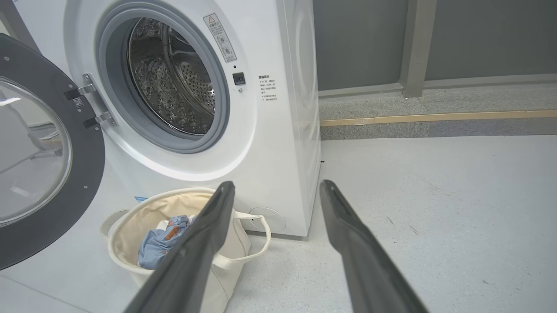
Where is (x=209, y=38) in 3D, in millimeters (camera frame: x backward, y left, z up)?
(-399, 125, 218)

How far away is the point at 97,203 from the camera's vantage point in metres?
1.038

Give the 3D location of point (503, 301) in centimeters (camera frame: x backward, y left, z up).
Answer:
(-42.2, -48.7, -31.4)

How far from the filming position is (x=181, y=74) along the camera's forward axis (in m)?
0.798

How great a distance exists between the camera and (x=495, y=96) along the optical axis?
37.91 inches

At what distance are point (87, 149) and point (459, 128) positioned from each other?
1.361 m

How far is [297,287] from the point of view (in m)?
0.533

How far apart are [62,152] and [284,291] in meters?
0.617

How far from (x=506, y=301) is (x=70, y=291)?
45.53 inches

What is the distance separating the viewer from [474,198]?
66.4 centimetres

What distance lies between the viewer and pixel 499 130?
0.894m

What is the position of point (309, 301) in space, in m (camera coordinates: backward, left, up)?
(-0.501, -0.078, -0.345)

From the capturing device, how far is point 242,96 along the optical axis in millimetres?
446

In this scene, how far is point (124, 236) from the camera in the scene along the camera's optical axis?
0.537 meters

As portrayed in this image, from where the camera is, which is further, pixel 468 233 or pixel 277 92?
pixel 468 233

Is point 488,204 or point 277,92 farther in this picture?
point 488,204

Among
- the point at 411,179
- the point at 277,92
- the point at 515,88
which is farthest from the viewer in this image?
the point at 515,88

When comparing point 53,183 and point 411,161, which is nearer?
point 53,183

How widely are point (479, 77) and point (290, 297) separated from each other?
1.383m

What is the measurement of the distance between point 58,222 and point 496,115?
1531 millimetres

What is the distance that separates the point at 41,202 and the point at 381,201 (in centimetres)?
91.7

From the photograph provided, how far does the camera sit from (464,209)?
2.103 ft

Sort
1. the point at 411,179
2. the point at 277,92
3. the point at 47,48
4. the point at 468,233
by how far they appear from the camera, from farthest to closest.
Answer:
1. the point at 411,179
2. the point at 468,233
3. the point at 47,48
4. the point at 277,92
